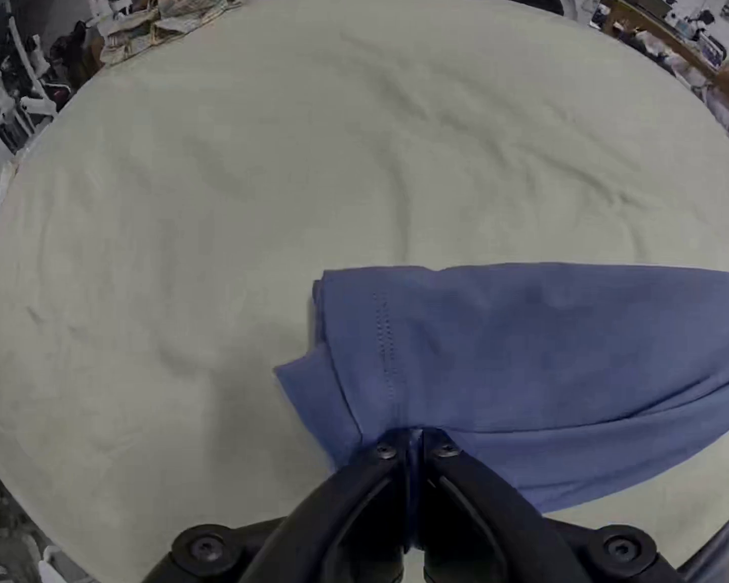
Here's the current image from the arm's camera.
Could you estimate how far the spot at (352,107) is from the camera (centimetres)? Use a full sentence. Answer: The estimated depth of the spot at (352,107) from the camera is 17.4 cm.
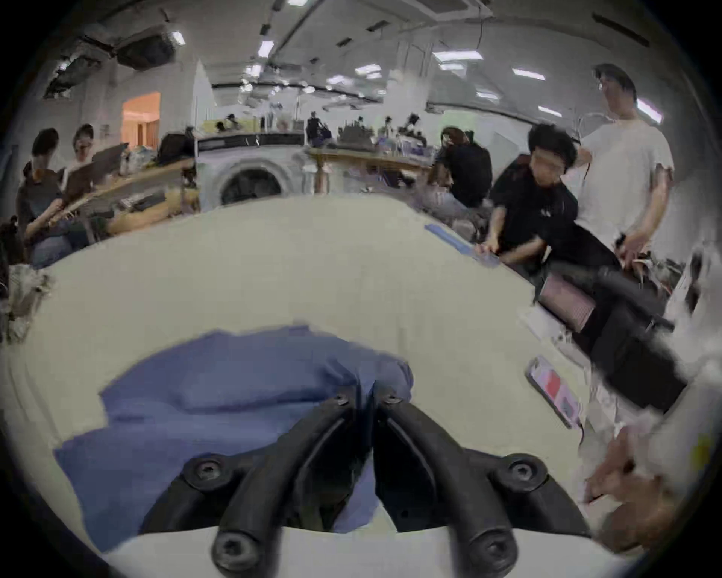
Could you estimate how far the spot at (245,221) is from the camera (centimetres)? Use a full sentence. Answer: The estimated depth of the spot at (245,221) from the camera is 57.3 cm.
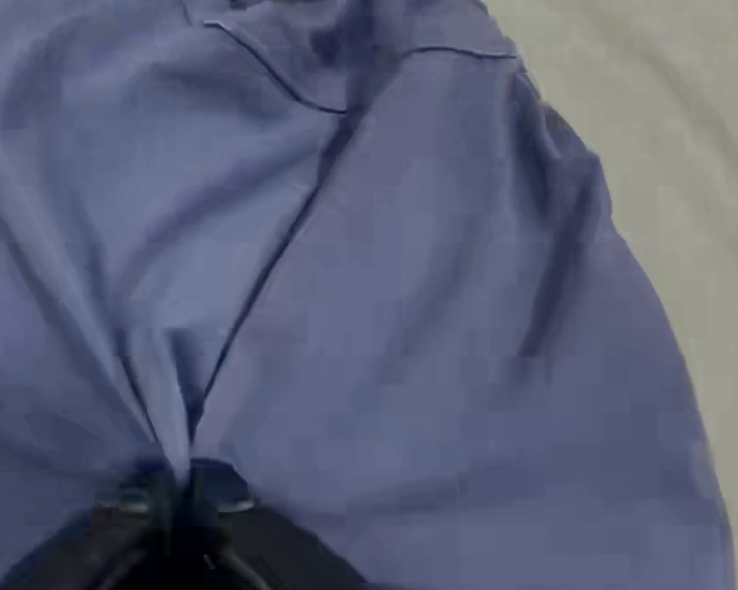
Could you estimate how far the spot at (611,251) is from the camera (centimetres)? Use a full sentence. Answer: The estimated depth of the spot at (611,251) from the camera is 16.5 cm.
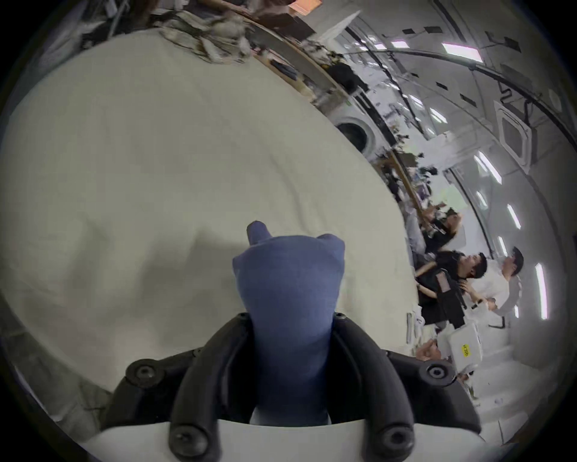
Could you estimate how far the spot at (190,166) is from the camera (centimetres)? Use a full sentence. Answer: The estimated depth of the spot at (190,166) from the camera is 20.8 cm.
